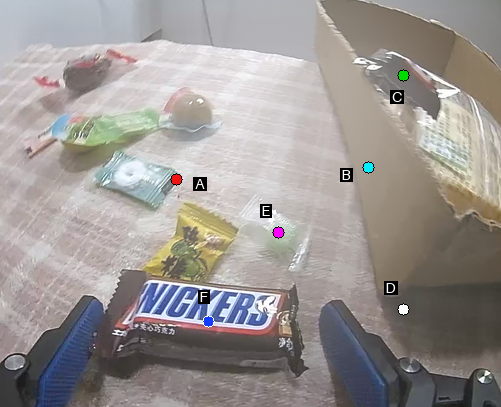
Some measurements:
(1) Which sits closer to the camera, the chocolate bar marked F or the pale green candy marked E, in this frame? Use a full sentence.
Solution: Between the chocolate bar marked F and the pale green candy marked E, the one that comes first in depth is the chocolate bar.
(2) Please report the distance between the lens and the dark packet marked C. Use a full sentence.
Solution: The picture puts the dark packet marked C at a depth of 0.105m.
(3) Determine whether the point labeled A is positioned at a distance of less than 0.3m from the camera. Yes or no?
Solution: Yes.
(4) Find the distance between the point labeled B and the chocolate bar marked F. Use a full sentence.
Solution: The distance separating the point labeled B and the chocolate bar marked F is roughly 0.099m.
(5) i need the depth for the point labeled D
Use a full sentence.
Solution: The distance between the lens and the point labeled D is 0.117m.
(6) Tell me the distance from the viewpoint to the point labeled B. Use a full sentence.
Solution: The point labeled B has a depth from the camera of 0.135m.
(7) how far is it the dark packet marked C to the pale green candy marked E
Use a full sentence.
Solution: In the real scene, the dark packet marked C and the pale green candy marked E are separated by 0.089m, point to point.
